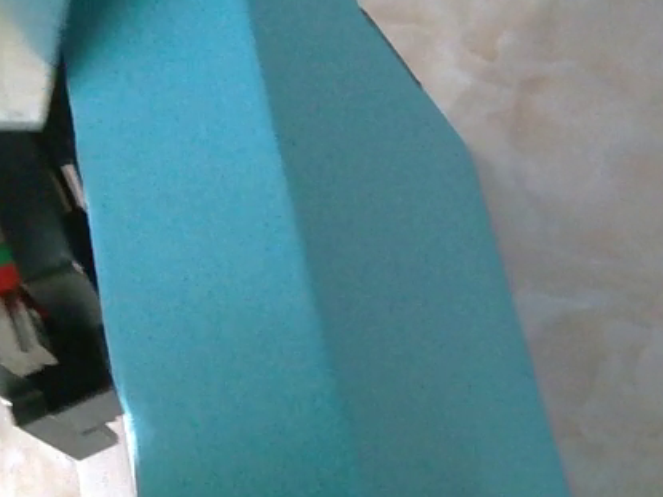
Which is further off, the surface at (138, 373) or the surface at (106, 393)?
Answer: Probably the surface at (106, 393).
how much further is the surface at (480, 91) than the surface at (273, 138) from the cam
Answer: The gap is 12.4 centimeters.
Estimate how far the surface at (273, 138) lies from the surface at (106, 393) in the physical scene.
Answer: It comes to 6.9 centimeters.
